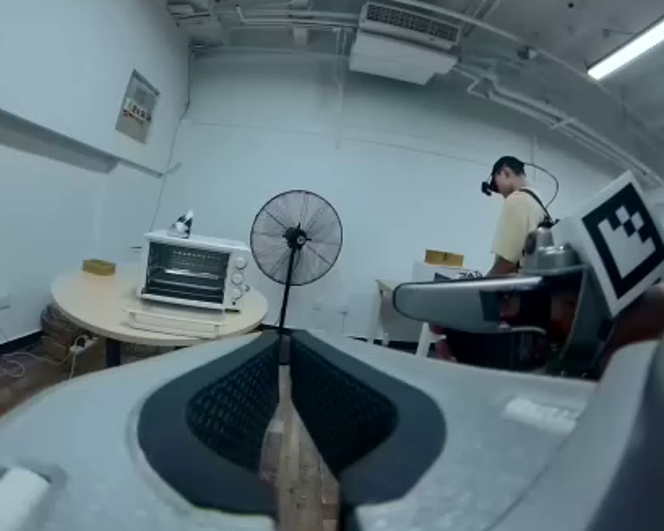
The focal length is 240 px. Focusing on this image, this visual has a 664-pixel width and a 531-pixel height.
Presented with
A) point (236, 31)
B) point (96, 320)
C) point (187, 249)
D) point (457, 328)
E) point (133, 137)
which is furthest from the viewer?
point (236, 31)

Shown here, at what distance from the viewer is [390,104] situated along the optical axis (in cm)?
234.1

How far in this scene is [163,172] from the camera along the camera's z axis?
2039 millimetres

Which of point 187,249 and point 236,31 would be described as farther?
point 236,31

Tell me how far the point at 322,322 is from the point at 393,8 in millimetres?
2970

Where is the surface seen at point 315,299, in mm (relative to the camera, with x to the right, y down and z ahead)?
(-159, 345, 2504)

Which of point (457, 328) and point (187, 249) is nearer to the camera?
point (457, 328)

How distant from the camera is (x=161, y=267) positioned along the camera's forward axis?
3.251ft

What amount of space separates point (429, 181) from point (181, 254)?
2.459 meters

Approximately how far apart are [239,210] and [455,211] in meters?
2.308

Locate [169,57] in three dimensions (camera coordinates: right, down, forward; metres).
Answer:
(-1.551, -2.005, 1.509)

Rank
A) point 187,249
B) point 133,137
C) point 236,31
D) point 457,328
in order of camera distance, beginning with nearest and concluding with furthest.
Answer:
point 457,328
point 187,249
point 133,137
point 236,31

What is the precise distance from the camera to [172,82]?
67.15 inches

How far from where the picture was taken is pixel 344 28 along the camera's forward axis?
5.625 ft

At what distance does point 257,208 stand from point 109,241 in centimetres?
142.6

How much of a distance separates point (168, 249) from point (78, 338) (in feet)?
3.486

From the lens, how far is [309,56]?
2.078 m

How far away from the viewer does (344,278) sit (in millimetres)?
2518

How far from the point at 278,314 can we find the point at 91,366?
1.629 meters

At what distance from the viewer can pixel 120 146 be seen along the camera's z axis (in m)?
1.347

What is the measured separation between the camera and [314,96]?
87.67 inches

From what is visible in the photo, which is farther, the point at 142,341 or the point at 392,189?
the point at 392,189

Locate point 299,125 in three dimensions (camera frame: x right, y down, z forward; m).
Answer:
(-0.304, -1.443, 2.257)
